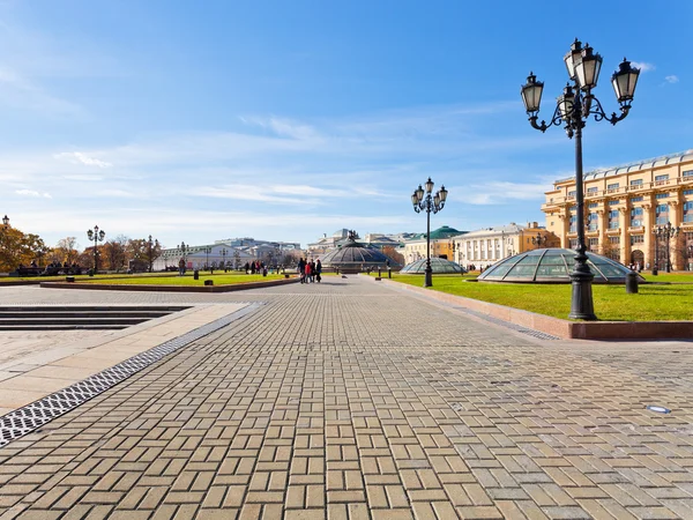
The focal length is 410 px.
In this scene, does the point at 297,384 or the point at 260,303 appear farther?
the point at 260,303

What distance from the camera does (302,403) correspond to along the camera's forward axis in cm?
423

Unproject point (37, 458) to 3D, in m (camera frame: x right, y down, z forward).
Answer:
(-2.29, 1.47, 3.07)

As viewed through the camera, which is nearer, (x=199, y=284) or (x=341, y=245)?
(x=199, y=284)

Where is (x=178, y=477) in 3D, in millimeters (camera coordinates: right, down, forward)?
(-1125, 1457, 2773)

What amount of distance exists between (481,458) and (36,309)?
1400 cm

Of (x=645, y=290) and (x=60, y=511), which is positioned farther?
(x=645, y=290)

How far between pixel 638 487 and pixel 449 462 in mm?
1178

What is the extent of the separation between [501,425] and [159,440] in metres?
2.89

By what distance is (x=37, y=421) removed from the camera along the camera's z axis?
3.73m

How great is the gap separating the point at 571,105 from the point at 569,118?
285 millimetres

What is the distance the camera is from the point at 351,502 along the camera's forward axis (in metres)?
2.51

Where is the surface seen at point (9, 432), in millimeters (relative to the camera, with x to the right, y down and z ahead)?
(-2837, 1455, 3492)

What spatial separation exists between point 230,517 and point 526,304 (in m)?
10.8

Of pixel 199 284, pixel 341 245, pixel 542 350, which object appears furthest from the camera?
pixel 341 245

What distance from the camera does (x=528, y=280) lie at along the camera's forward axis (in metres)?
22.5

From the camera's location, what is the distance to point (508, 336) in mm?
8156

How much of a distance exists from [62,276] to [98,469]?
39702 mm

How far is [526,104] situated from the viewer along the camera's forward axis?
10141 mm

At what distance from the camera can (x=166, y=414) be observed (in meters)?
3.93

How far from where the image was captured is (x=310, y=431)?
11.6 ft

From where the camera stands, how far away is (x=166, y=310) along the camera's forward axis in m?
12.8

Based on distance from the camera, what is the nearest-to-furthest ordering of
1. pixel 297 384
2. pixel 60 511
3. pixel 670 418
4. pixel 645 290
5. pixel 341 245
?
1. pixel 60 511
2. pixel 670 418
3. pixel 297 384
4. pixel 645 290
5. pixel 341 245
